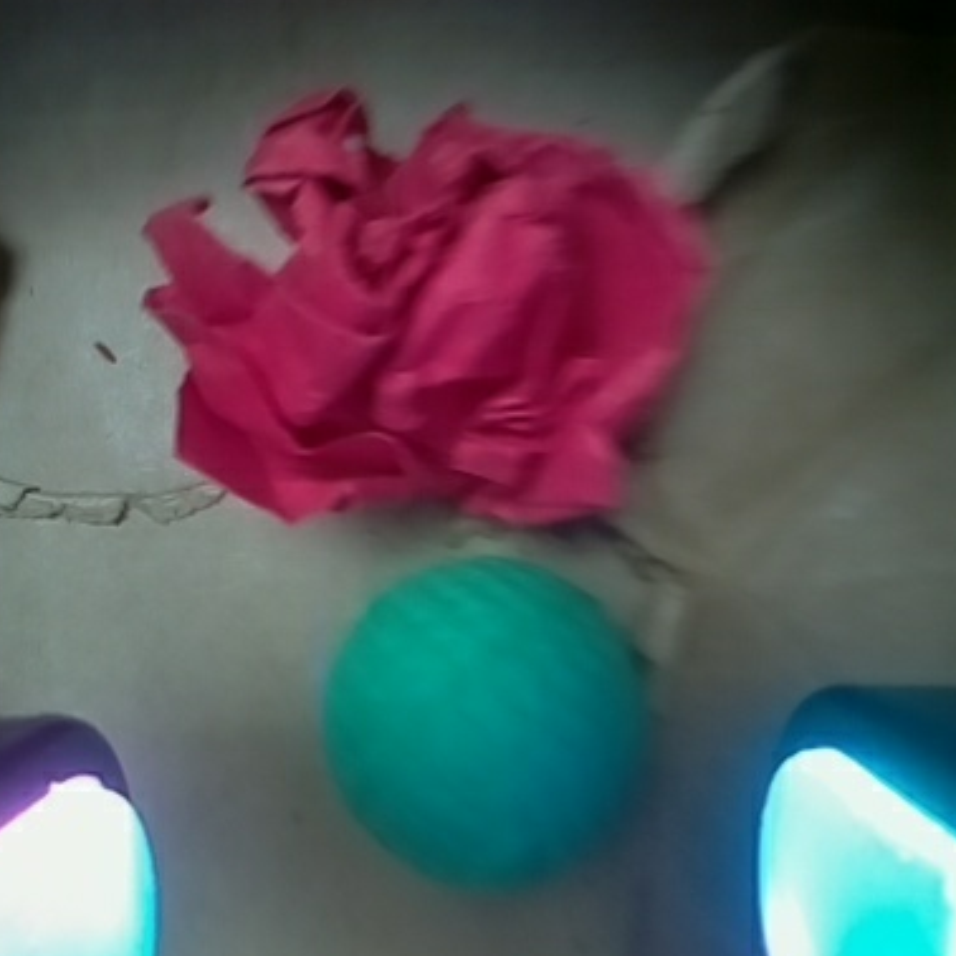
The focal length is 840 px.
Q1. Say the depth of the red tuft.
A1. Somewhere near 0.084 meters.

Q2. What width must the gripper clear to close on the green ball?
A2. My estimate is 0.036 meters.

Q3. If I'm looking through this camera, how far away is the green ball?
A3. Its depth is about 0.087 meters.

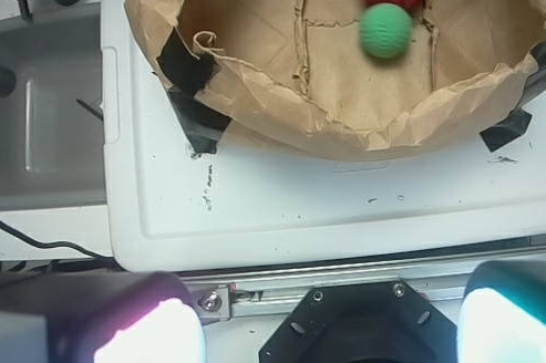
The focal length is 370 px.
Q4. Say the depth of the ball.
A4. Somewhere near 0.269 meters.

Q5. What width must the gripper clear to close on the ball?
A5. My estimate is 0.040 meters.

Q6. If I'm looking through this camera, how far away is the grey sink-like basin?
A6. Its depth is about 0.313 meters.

